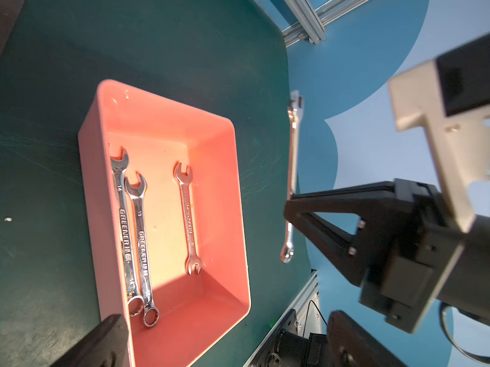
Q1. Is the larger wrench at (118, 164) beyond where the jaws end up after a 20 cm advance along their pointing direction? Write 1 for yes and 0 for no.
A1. 0

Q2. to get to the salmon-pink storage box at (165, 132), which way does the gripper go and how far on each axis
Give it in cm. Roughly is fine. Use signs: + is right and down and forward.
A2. (-8, -3, 20)

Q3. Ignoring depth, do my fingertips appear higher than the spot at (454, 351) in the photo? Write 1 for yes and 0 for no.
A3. 1

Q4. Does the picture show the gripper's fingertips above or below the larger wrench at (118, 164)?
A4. below

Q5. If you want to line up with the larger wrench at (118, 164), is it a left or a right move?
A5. left

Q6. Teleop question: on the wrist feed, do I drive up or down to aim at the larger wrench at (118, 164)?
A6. up

